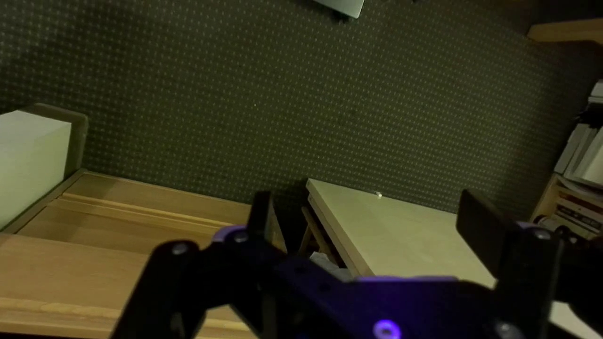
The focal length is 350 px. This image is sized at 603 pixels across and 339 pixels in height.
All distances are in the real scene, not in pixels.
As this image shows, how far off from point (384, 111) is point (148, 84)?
802 millimetres

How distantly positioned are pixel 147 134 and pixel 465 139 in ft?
3.892

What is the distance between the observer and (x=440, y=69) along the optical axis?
126.9cm

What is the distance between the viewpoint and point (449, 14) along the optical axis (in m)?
1.212

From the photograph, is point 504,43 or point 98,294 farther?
point 504,43

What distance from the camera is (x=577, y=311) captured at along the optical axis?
11.7 centimetres

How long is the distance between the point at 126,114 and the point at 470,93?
1224mm

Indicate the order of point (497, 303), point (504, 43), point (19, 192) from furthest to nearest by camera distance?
point (504, 43)
point (19, 192)
point (497, 303)

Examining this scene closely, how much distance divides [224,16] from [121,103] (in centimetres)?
41.4

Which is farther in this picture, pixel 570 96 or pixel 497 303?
pixel 570 96

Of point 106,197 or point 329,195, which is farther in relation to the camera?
point 329,195

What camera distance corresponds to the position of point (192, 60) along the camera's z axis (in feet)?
3.500

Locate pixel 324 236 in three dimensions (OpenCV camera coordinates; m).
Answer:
(0.067, 0.211, 1.109)

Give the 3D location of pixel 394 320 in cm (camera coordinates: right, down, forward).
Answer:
(1.9, 3.2, 7.2)

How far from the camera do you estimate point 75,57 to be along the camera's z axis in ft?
3.266

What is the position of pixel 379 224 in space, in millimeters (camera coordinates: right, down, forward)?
(230, 163, 1038)

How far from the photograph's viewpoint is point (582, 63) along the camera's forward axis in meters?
1.416

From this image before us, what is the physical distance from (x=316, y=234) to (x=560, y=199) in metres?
1.202

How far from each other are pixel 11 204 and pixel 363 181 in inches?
41.32

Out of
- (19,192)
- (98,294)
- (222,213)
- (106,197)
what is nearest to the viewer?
(98,294)

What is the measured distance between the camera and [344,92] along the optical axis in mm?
1210

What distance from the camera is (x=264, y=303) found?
98mm

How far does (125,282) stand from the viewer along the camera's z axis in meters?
0.585
